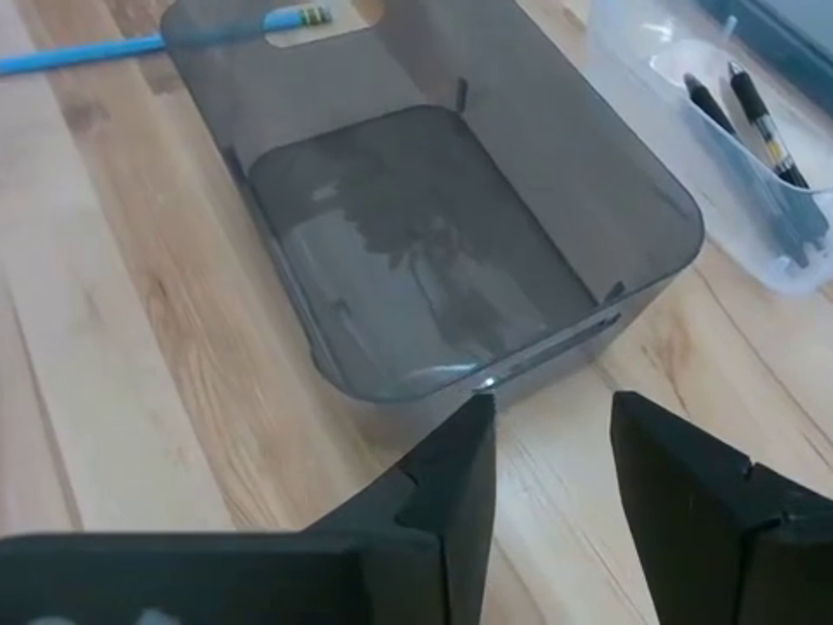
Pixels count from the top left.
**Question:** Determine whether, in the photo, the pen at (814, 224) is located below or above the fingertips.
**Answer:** above

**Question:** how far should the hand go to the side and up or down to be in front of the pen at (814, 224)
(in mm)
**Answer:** right: 129, up: 5

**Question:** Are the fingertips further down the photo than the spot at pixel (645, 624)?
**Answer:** no

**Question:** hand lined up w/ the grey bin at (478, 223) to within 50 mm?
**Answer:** yes

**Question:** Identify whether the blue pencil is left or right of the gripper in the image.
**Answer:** left

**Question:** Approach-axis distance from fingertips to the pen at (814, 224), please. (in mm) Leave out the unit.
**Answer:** 156

